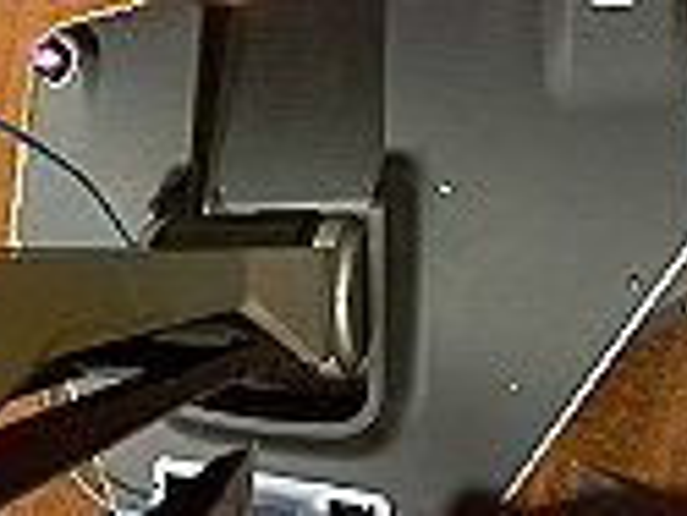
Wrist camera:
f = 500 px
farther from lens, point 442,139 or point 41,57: point 41,57
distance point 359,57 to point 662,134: 9.8 inches
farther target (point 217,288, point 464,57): point 464,57
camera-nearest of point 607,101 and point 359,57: point 607,101
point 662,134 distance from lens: 13.7 inches
